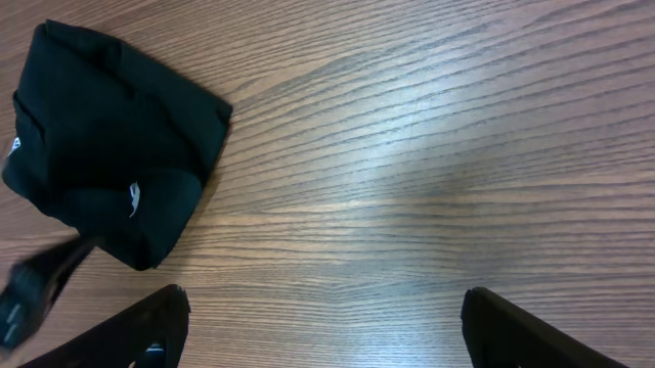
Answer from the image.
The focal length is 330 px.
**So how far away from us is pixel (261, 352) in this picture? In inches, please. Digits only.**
13.2

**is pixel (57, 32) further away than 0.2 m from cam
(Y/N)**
Y

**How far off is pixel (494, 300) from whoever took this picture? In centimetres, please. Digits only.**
8.1

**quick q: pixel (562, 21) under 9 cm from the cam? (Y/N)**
N

